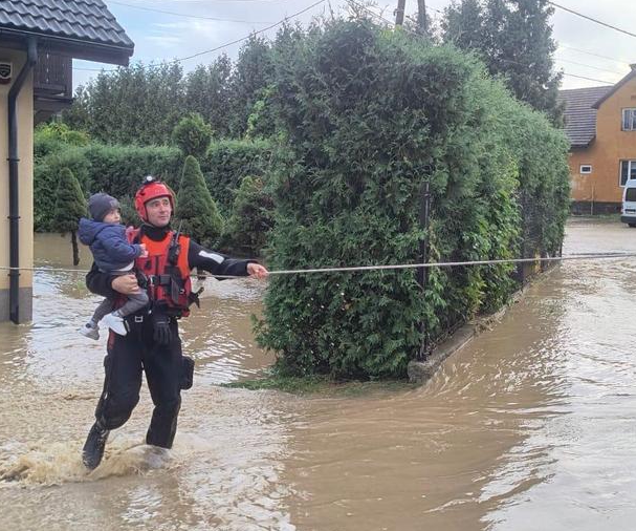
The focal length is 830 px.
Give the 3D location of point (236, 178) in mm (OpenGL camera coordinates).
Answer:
(-2291, 2441, -23379)

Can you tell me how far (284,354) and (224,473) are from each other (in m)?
2.72

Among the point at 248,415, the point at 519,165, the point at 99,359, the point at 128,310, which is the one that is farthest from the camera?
the point at 519,165

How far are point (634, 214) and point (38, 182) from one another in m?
24.4

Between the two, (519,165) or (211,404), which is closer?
(211,404)

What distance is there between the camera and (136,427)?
5.97 meters

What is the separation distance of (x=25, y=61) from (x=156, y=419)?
6338 mm

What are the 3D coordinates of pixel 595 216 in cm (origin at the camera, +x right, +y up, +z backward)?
(1508, 264, -4403)

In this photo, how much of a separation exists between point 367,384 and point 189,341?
3.27 metres

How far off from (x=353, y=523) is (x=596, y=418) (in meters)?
2.63

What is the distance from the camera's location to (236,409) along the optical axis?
663 centimetres

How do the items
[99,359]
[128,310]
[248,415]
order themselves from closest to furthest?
[128,310] < [248,415] < [99,359]

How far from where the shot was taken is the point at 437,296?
7.16 meters

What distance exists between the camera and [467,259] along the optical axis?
827 centimetres

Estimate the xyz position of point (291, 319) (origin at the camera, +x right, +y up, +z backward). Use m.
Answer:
(-0.23, -0.49, -7.54)

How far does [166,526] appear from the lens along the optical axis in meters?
4.26

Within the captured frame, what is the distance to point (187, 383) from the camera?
5105 mm

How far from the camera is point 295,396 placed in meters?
7.07

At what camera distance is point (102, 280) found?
186 inches

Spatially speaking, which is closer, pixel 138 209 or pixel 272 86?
pixel 138 209

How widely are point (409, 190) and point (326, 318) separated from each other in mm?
1372

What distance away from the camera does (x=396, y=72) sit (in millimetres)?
7031

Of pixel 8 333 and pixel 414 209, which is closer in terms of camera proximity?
pixel 414 209
